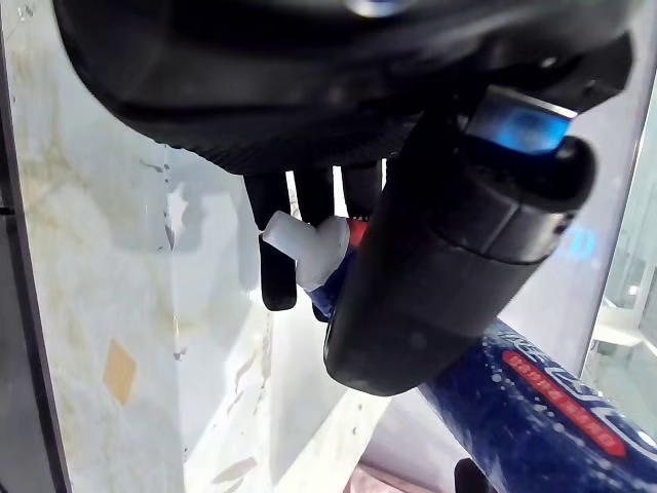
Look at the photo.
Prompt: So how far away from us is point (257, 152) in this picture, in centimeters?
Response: approximately 7.4 cm

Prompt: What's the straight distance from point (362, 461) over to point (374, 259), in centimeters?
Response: approximately 84.9 cm

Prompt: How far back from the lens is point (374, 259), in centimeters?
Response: approximately 6.6 cm

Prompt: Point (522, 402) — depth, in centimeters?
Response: approximately 7.0 cm

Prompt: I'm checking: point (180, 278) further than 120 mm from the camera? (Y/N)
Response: Y

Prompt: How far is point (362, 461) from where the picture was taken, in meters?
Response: approximately 0.757 m

